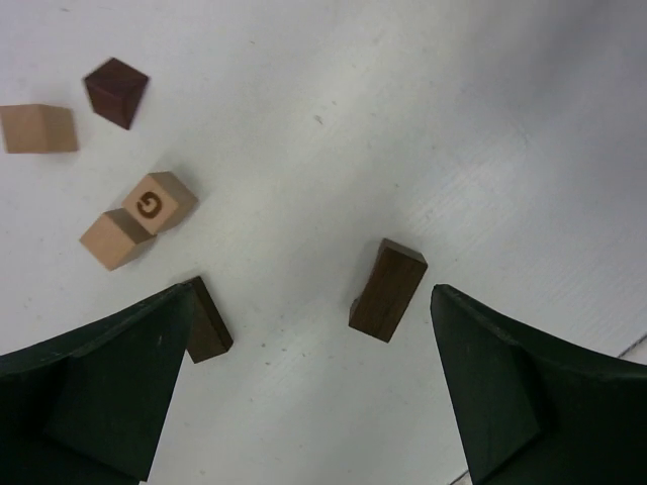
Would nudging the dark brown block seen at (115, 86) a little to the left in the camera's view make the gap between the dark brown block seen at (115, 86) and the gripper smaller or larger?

larger

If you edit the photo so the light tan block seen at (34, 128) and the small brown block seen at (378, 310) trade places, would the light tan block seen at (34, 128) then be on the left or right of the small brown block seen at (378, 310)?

right

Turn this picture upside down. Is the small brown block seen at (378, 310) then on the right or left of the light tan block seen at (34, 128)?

left

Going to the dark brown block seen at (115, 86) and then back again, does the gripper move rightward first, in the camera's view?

no

